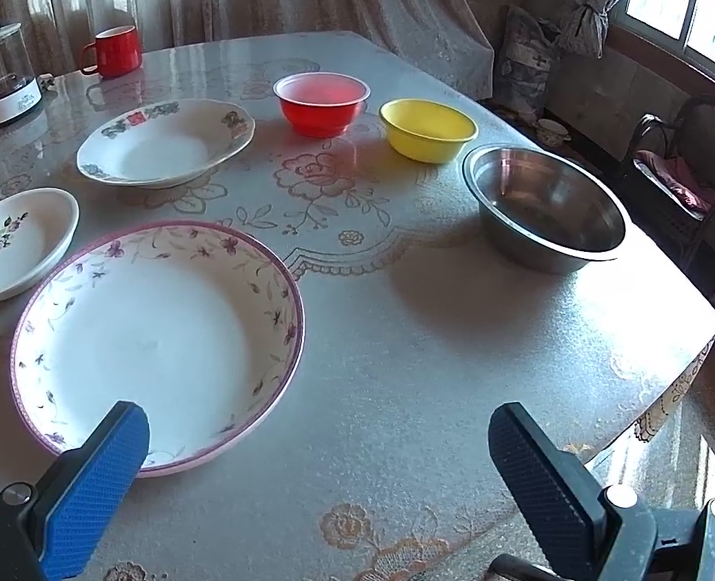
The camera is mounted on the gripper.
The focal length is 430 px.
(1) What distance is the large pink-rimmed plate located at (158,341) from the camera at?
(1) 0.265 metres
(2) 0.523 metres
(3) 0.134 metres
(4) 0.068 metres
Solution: 1
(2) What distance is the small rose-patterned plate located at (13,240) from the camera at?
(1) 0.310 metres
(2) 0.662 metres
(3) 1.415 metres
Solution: 1
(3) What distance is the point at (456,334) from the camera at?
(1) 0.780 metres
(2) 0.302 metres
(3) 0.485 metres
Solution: 2
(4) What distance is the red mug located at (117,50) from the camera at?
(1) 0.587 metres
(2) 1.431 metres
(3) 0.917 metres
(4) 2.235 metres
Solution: 1
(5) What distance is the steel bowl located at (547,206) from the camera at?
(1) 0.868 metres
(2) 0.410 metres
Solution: 2
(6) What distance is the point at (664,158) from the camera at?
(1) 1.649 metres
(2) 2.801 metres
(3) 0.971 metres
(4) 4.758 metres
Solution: 1
